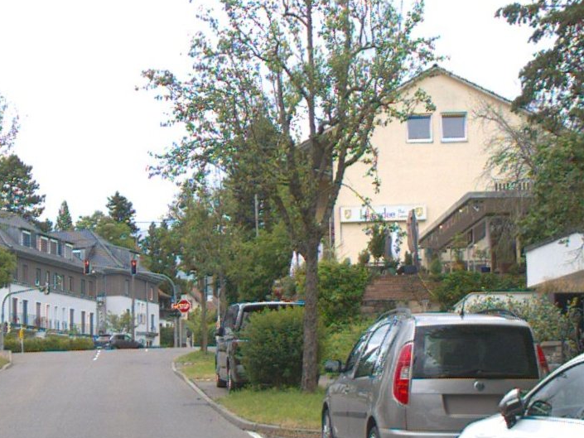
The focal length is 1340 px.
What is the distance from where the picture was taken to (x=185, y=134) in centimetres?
2247

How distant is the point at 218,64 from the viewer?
1013 inches

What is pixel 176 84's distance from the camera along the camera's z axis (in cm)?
2286

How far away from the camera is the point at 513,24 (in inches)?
940

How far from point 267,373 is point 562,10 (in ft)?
26.1

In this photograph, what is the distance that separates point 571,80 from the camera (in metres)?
23.0

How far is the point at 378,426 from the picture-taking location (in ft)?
42.3

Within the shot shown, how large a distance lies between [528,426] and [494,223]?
125 ft

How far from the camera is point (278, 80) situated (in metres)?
24.5

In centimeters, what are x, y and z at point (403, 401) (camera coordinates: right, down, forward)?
(99, 158, 1219)

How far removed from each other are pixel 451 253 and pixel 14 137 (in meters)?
20.4

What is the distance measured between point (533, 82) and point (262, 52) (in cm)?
446

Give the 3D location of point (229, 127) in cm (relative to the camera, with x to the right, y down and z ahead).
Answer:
(-102, -139, 2179)

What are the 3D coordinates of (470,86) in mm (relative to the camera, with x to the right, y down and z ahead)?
(7355, -5218, 57601)

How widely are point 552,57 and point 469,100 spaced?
35.1 metres

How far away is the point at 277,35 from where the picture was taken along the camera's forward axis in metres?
24.6

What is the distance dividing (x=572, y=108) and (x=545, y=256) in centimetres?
830

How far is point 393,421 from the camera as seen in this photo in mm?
12290
